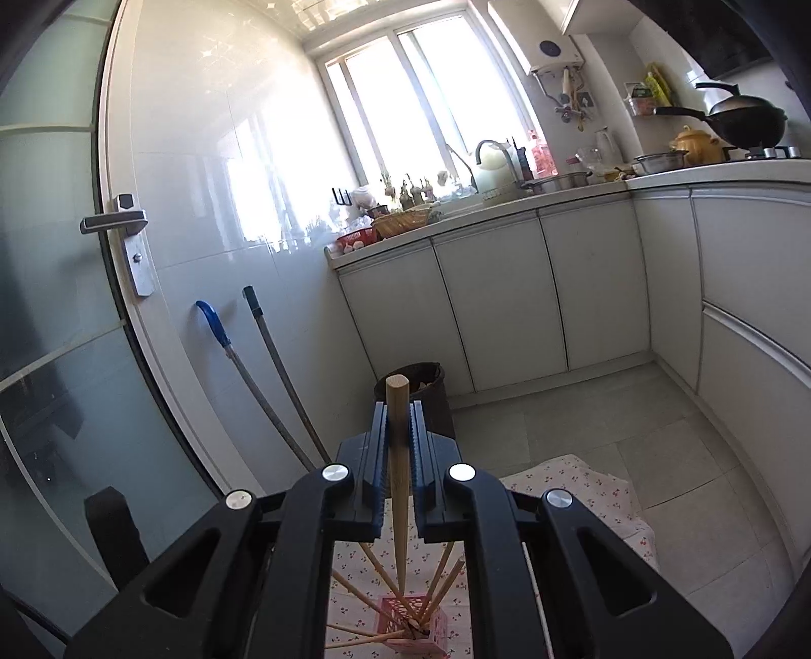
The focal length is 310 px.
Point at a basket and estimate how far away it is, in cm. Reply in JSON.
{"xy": [393, 225], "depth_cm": 120.6}
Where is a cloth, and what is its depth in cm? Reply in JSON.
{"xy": [603, 492], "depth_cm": 44.2}
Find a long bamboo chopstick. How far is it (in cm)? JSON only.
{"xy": [367, 550], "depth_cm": 31.7}
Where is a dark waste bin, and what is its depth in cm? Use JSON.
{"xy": [437, 422], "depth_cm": 107.1}
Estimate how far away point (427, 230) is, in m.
1.076
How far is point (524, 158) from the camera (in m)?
1.300
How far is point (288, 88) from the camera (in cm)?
107.6
